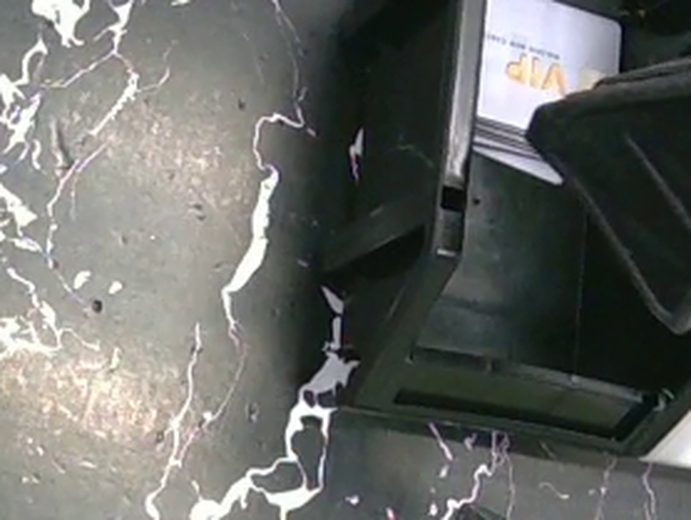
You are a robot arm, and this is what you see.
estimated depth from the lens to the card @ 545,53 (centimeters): 40
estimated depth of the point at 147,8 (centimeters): 35
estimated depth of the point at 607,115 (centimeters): 28
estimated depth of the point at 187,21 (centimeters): 35
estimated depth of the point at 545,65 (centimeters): 40
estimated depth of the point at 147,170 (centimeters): 33
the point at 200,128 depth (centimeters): 35
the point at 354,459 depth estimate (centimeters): 35
